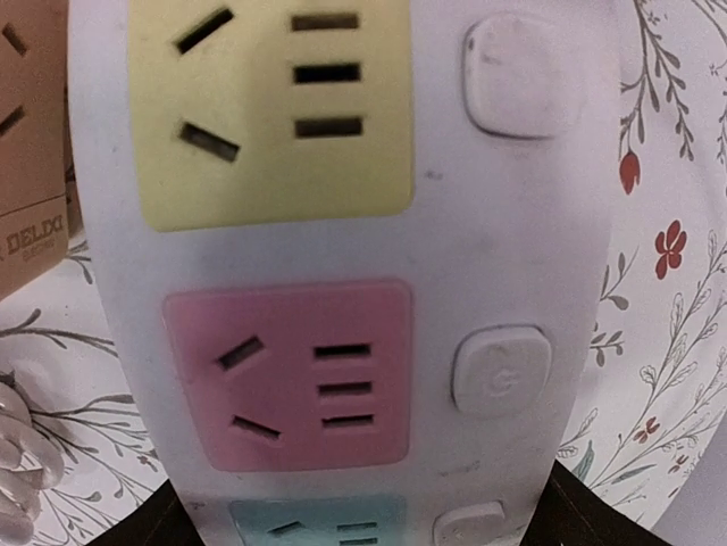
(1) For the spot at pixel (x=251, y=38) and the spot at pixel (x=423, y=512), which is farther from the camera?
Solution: the spot at pixel (x=423, y=512)
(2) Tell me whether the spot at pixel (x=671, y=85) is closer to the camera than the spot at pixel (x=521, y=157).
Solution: no
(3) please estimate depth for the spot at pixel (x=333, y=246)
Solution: 46 millimetres
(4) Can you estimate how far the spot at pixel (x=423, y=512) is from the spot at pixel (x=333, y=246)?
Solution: 54 millimetres
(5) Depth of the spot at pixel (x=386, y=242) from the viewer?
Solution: 46 millimetres
